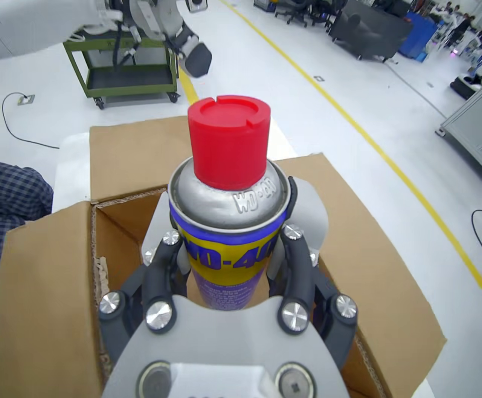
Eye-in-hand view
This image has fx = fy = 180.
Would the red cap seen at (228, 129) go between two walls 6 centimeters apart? yes
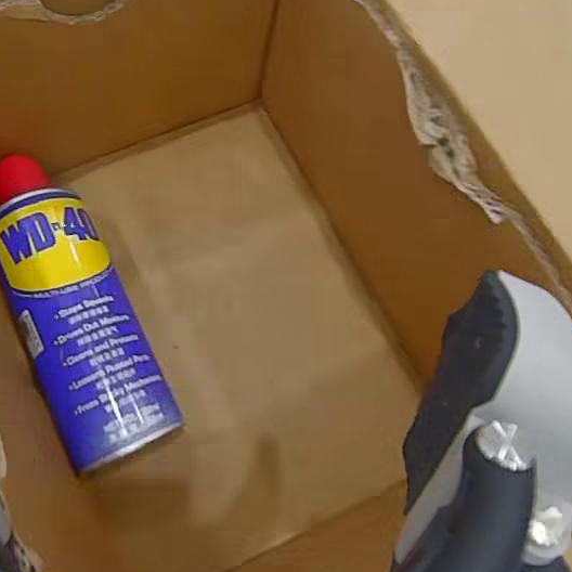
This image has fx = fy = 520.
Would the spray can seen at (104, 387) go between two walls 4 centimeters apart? no
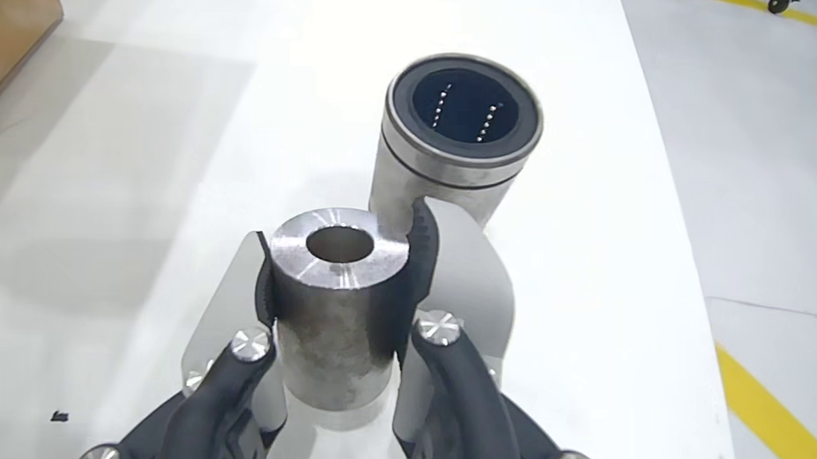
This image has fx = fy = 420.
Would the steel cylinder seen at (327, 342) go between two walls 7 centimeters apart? yes
